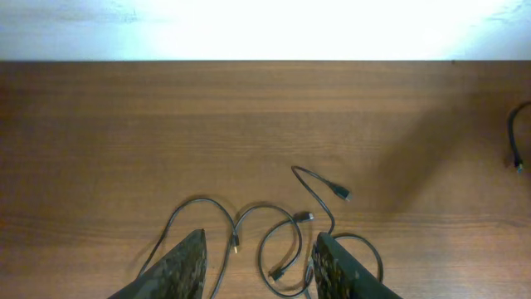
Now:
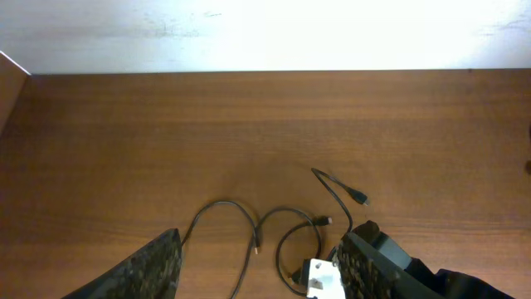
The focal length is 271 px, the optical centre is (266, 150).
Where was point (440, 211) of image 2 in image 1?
[421, 205]
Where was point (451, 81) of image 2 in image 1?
[434, 73]
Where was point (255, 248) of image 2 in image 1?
[234, 247]
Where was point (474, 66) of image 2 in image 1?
[457, 57]
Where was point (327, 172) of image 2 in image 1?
[308, 167]
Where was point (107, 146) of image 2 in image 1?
[75, 141]
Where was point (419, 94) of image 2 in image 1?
[402, 86]
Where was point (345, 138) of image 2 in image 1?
[327, 131]
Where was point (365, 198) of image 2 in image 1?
[347, 193]
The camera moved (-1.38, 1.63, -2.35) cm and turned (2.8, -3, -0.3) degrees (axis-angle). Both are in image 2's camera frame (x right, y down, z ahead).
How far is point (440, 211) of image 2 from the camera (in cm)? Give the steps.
Same point in image 1: (421, 205)
Lens distortion: small
Corrected for the turn = (421, 205) rotated by (-2.8, 3, 0.3) degrees = (442, 222)
Shift in y = 222 − 211 = 11 px
Pixels from centre = 222 − 150 = 72 px
Depth = (focal length × move down − pixels from centre × move ahead) ÷ shift = (271 × 1.63 − 72 × (-2.35)) ÷ 11 = (441.73 − (-169.2)) ÷ 11 = 610.93 ÷ 11 = 55.5 cm
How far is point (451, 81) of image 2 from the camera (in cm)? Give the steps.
Same point in image 1: (434, 73)
Lens distortion: small
Corrected for the turn = (434, 73) rotated by (-2.8, 3, 0.3) degrees = (452, 86)
Shift in y = 86 − 81 = 5 px, too small to triangulate
Estimated depth ≈ 69.8 cm
